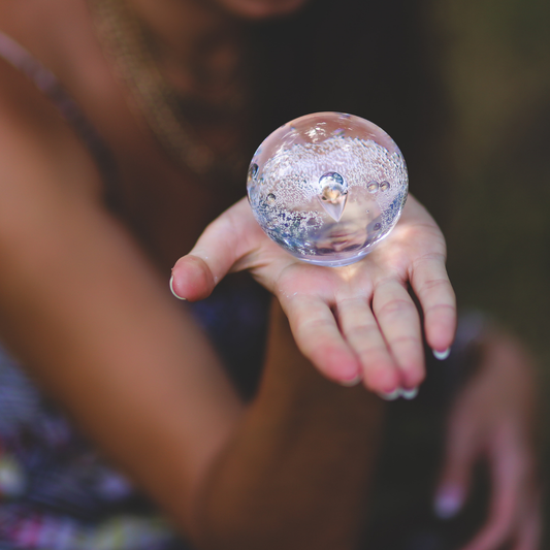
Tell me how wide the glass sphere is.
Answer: Approx. 0.075 meters
